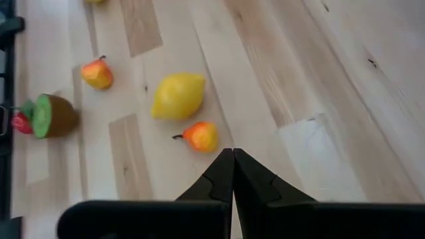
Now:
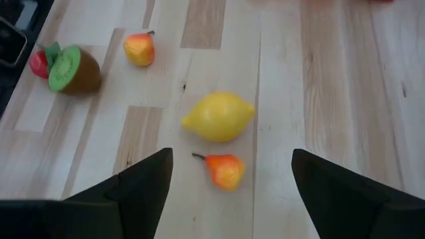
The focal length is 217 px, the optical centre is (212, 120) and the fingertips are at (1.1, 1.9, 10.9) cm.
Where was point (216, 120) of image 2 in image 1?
[175, 99]
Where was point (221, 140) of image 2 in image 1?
[188, 114]
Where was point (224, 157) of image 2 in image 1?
[194, 125]
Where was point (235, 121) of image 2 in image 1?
[190, 92]
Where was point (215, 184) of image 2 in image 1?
[197, 150]
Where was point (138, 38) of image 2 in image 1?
[91, 65]
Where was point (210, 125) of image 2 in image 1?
[173, 105]
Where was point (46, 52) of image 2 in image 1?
[23, 110]
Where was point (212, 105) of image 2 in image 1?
[168, 89]
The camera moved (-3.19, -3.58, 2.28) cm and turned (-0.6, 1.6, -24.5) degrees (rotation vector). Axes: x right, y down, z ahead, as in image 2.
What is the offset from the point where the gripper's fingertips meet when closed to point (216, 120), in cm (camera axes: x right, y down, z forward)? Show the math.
Match in image 1: (175, 99)
Lens distortion: small
With the camera's turn undone = (175, 99) rotated by (0.6, -1.6, 24.5) degrees = (181, 82)
Shift in y = 82 - 120 = -38 px
Pixels from centre = 82 - 120 = -38 px
Depth = (focal length * move down - pixels from centre * move ahead) / shift = (217 * (-3.58) - (-38) * 2.28) / (-38) = (-776.86 - (-86.64)) / (-38) = -690.22 / (-38) = 18.2 cm
Right of the camera = (x - centre x) * depth / focal length = (216 - 212) * 18.2 / 217 = 0.3 cm
Down from the camera = (y - centre y) * depth / focal length = (120 - 120) * 18.2 / 217 = 0.0 cm
Offset = (right, down, depth) - fingertips = (0.3, 0.0, 18.2) - (1.1, 1.9, 10.9) = (-0.8, -1.9, 7.3) cm
Would the fingertips close on that exact spot? no
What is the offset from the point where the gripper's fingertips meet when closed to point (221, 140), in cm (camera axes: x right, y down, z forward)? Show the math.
Match in image 1: (188, 114)
Lens distortion: small
With the camera's turn undone = (188, 114) rotated by (0.6, -1.6, 24.5) degrees = (187, 101)
Shift in y = 101 - 140 = -39 px
Pixels from centre = 101 - 120 = -19 px
Depth = (focal length * move down - pixels from centre * move ahead) / shift = (217 * (-3.58) - (-19) * 2.28) / (-39) = (-776.86 - (-43.32)) / (-39) = -733.54 / (-39) = 18.8 cm
Right of the camera = (x - centre x) * depth / focal length = (221 - 212) * 18.8 / 217 = 0.8 cm
Down from the camera = (y - centre y) * depth / focal length = (140 - 120) * 18.8 / 217 = 1.7 cm
Offset = (right, down, depth) - fingertips = (0.8, 1.7, 18.8) - (1.1, 1.9, 10.9) = (-0.3, -0.2, 7.9) cm
Would the fingertips close on that exact spot? no
